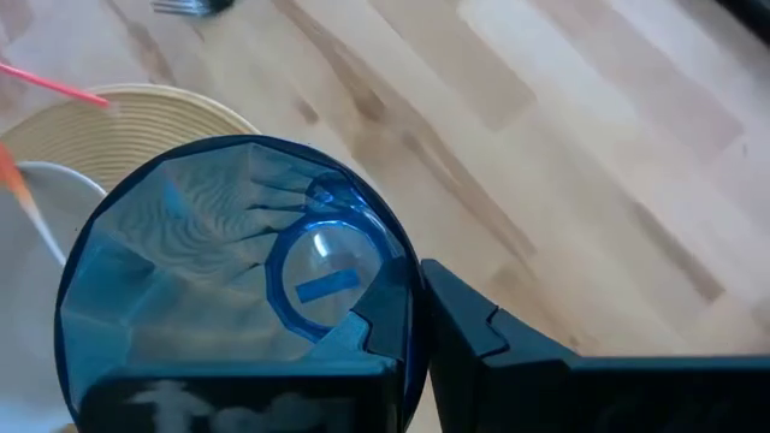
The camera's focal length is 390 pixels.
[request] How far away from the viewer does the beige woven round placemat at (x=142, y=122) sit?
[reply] about 31.5 cm
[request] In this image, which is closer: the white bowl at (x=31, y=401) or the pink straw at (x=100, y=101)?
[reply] the white bowl
